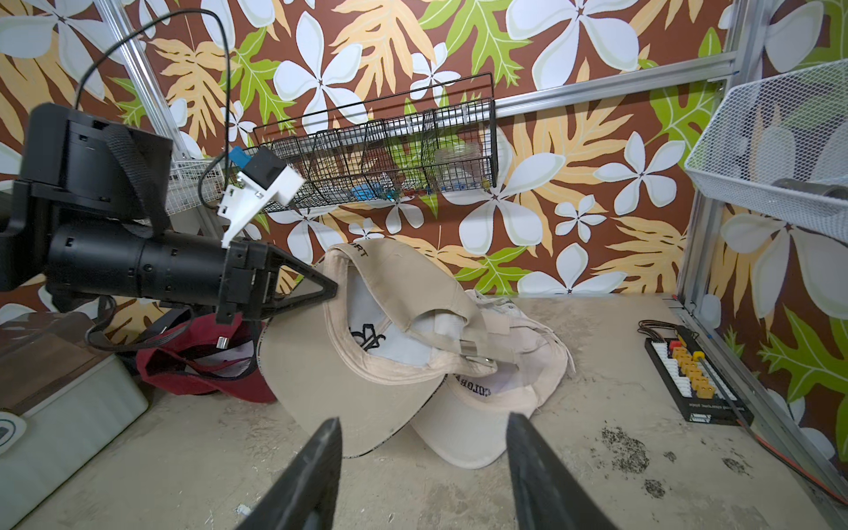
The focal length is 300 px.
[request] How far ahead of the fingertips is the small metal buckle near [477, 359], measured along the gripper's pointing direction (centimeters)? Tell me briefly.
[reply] 19.5 centimetres ahead.
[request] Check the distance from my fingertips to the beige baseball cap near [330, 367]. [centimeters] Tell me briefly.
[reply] Approximately 25.2 centimetres.
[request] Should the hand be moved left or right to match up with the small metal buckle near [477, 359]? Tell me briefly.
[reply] My answer: right.
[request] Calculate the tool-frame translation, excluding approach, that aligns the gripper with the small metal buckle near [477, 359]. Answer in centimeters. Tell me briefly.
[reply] It's 6.0 centimetres right and 15.2 centimetres down.
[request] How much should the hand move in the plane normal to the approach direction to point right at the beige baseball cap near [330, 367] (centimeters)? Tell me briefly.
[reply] Go 10.1 centimetres left and 14.8 centimetres down.
